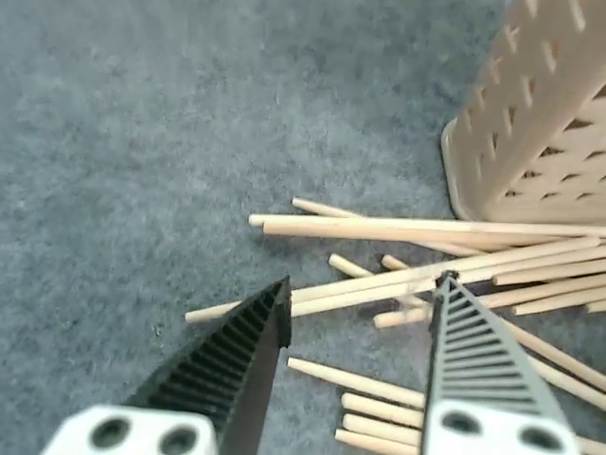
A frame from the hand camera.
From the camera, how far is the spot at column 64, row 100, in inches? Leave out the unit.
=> 9.8
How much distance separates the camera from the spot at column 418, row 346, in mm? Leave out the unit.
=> 188
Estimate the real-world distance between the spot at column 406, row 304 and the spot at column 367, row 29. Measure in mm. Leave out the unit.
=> 183
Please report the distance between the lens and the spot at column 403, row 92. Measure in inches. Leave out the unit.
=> 10.0
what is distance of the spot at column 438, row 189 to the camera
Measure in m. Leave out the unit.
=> 0.225
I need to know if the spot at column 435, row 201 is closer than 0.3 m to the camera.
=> Yep.
